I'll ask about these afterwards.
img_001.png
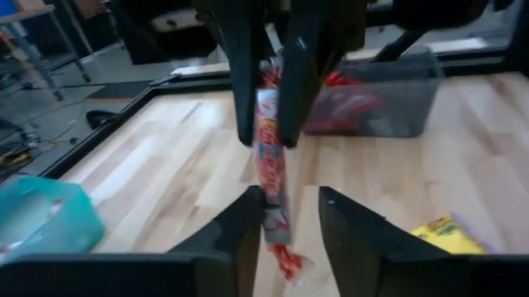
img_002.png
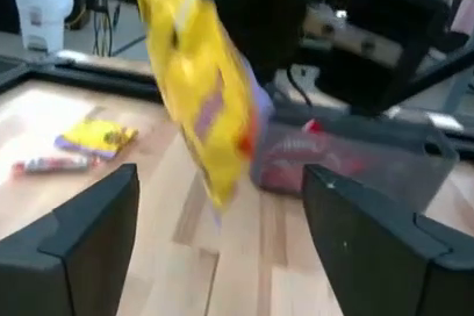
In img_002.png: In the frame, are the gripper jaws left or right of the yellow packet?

right

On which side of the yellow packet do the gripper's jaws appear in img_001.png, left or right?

left

